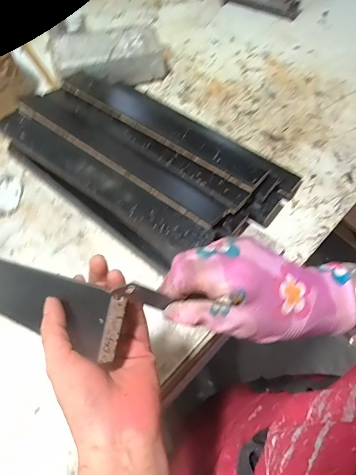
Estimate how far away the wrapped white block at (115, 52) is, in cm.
67.1
